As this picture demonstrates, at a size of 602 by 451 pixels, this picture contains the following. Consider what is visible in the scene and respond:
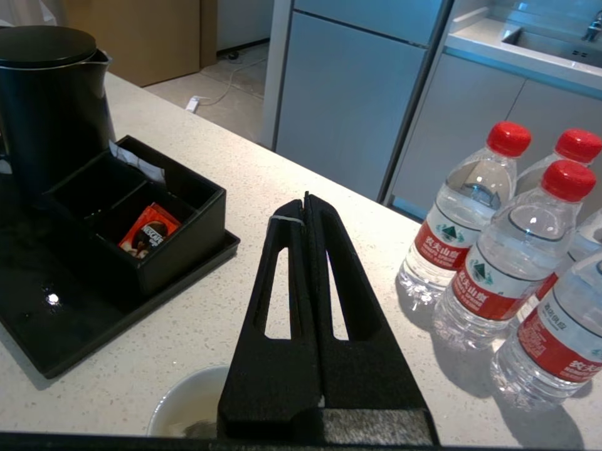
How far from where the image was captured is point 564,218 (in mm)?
320

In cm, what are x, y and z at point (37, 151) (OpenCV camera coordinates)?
(-30.1, -8.4, 43.7)

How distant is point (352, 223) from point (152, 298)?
27.9 cm

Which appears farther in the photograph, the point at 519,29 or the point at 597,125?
the point at 519,29

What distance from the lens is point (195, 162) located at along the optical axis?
608 millimetres

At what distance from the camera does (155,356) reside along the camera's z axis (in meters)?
0.367

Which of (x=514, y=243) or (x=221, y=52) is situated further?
(x=221, y=52)

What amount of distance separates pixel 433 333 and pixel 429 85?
47.66 inches

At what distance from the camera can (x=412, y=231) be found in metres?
0.555

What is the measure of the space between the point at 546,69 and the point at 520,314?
111.5 centimetres

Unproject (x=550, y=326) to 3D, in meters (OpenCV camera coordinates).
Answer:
(0.196, 0.080, 0.331)

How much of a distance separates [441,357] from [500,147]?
20.7 cm

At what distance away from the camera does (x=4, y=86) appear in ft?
1.278

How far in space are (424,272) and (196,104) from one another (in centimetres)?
213.9

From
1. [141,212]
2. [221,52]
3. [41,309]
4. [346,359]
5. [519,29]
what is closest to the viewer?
[346,359]

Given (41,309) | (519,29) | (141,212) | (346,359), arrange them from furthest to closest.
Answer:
(519,29), (141,212), (41,309), (346,359)

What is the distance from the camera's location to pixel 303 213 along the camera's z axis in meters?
0.116

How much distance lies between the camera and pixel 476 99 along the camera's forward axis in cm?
138.3

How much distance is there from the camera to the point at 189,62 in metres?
2.647

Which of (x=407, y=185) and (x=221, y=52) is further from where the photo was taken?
(x=221, y=52)

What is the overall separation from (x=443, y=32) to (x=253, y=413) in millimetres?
1476

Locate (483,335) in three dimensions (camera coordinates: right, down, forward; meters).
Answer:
(0.171, 0.104, 0.393)

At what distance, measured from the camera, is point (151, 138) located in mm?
642
